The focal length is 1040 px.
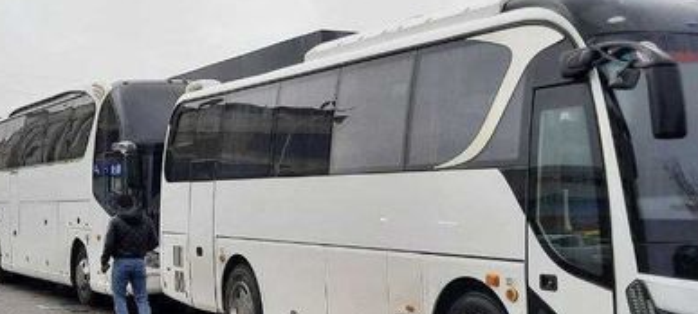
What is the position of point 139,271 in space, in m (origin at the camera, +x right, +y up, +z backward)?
(-2.35, -1.29, -11.49)

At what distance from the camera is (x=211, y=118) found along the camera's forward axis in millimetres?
11717

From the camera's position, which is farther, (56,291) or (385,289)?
(56,291)

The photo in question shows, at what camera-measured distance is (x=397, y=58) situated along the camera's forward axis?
8629 millimetres

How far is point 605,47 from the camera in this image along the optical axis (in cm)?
638

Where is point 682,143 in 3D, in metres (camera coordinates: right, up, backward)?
(2.02, 0.08, -6.44)

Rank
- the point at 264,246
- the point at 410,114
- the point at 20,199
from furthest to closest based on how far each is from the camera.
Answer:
the point at 20,199, the point at 264,246, the point at 410,114

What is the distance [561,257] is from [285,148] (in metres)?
4.05

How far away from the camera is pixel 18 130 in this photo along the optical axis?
18974 mm

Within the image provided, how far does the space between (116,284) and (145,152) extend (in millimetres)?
3095

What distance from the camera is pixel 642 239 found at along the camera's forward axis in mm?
6221

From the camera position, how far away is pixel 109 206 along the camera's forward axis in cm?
1450

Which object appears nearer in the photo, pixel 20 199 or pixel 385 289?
pixel 385 289

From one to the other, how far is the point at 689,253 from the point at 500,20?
85.7 inches

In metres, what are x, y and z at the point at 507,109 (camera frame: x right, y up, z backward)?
(1.09, 0.32, -7.23)

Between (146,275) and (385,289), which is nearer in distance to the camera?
(385,289)

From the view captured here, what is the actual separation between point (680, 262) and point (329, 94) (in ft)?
13.6

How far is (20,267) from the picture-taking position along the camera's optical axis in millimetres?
19129

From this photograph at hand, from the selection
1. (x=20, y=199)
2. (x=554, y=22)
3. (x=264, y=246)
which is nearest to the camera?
(x=554, y=22)

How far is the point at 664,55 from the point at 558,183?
1.06 meters

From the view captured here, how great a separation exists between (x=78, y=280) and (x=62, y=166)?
184 centimetres

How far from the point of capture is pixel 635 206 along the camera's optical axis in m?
6.28

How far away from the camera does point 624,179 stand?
20.8 ft
